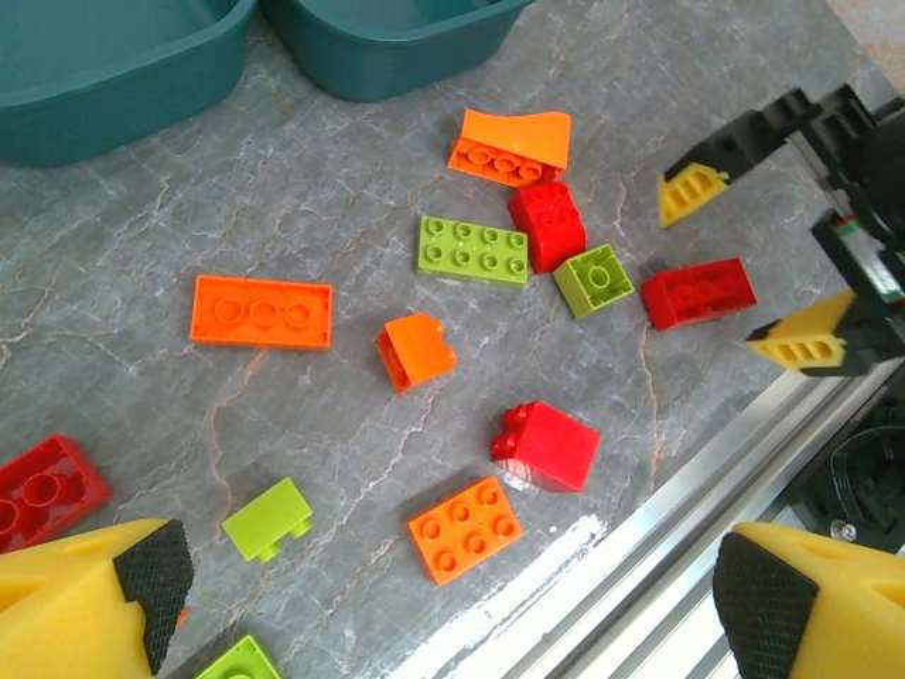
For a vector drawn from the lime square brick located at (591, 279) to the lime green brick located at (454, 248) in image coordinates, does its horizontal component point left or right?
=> left
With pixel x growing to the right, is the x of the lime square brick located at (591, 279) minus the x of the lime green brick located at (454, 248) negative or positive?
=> positive
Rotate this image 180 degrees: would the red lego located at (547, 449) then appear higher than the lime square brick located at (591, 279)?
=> yes
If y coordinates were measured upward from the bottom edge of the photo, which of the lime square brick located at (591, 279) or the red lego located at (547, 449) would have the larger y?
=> the lime square brick
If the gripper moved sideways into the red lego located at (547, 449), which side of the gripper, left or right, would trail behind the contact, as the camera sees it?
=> left
